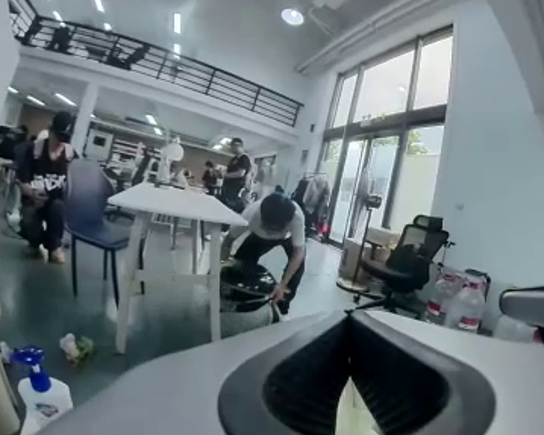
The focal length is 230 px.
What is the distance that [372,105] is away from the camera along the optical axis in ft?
13.162

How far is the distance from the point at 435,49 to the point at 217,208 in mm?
4283

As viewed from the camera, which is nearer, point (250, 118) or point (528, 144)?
point (528, 144)

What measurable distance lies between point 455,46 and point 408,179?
222.2cm

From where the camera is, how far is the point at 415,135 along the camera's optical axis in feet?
9.823

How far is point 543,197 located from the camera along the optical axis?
1.177 meters

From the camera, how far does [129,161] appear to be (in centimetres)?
741.8

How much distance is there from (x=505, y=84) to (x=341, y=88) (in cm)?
414.9

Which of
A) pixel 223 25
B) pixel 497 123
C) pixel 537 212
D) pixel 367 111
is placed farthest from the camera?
pixel 223 25

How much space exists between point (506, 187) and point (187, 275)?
2829 millimetres

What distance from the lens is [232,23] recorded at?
5.082m

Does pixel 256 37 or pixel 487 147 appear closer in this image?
pixel 487 147

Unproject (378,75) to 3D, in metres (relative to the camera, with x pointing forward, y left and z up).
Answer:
(3.941, -2.082, 3.044)

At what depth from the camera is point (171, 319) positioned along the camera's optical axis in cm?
141.8

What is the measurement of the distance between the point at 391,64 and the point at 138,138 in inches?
297.23

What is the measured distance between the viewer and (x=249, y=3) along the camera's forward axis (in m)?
4.830

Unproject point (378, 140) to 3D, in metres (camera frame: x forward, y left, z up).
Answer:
(3.773, -1.910, 1.448)

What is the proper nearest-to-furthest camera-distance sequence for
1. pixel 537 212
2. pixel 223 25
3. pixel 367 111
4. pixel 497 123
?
pixel 537 212 → pixel 497 123 → pixel 367 111 → pixel 223 25

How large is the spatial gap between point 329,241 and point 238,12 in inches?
247.17

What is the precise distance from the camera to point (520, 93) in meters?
1.320

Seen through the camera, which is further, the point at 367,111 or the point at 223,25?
the point at 223,25

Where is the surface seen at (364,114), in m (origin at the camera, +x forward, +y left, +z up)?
(4.179, -1.823, 2.154)

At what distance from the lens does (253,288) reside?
1.351 meters
